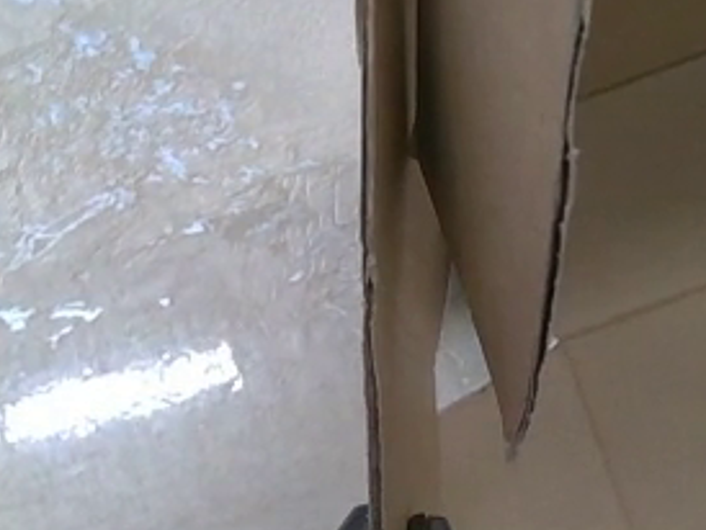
What distance separates the spot at pixel x=302, y=258 from the camera in inches? No need to be exact. Number only. Answer: 11
What distance separates the spot at pixel x=660, y=9 from the camera in inches? No need to be exact. Number only. Answer: 10
What distance separates the spot at pixel x=480, y=410 from the camera in inches? No need to be exact. Number only. Answer: 11
What distance separates the spot at pixel x=78, y=289 from the camera in inches? No need to be exact. Number only. Answer: 11
What distance separates the spot at pixel x=694, y=317 from the camera in inches? No need to be exact. Number only. Answer: 10
What distance separates the spot at pixel x=119, y=276 from the camera in inches? No need to be exact. Number only. Answer: 11
